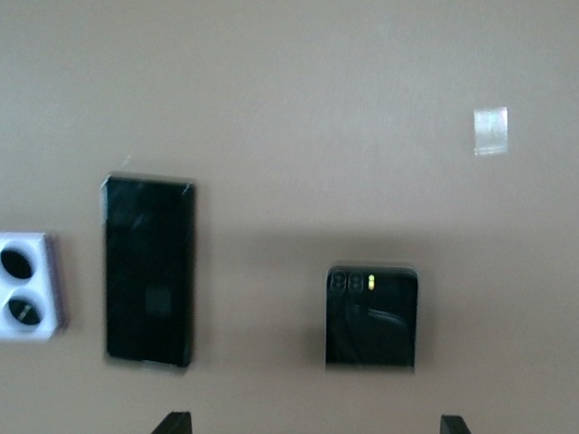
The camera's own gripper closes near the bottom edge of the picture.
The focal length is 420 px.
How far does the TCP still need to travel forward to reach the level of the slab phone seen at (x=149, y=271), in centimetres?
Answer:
Roughly 17.2 centimetres.
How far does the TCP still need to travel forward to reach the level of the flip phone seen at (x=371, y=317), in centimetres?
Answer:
Roughly 15.8 centimetres.
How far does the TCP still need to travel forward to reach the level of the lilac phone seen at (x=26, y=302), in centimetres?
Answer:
Roughly 17.9 centimetres.
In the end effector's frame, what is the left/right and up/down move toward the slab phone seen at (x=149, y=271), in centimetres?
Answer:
You'd move 14.5 centimetres to the left and 4.2 centimetres up.
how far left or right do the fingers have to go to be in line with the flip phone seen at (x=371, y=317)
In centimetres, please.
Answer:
That's 3.1 centimetres to the right.
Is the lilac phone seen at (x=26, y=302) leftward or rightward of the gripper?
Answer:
Pretty sure it's left.
